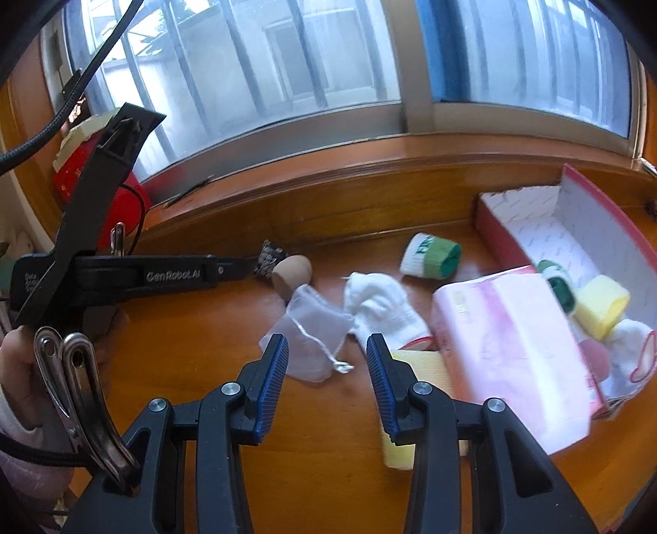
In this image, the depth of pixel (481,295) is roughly 5.9in.
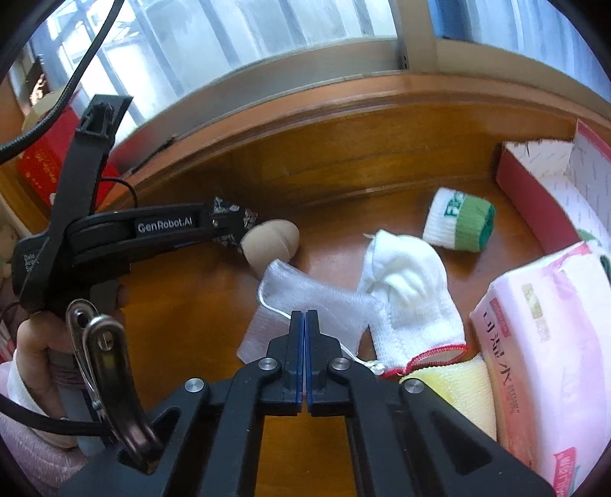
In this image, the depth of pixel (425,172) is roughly 7.6in.
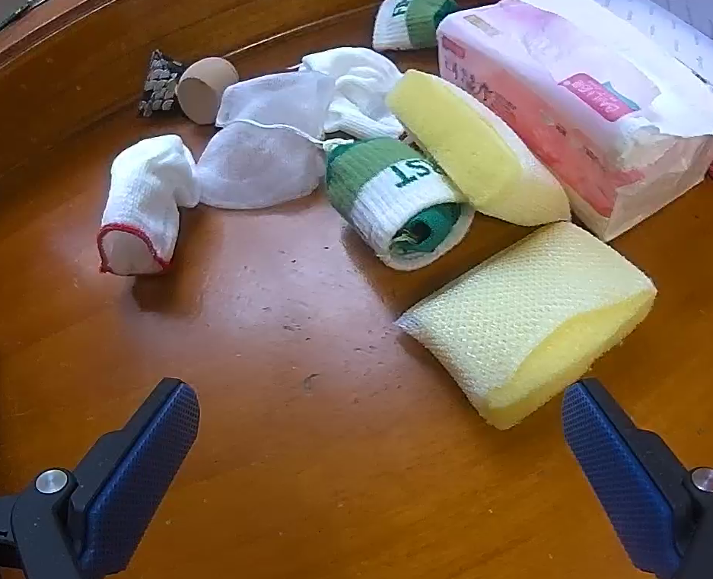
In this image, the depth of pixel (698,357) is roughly 6.4in.
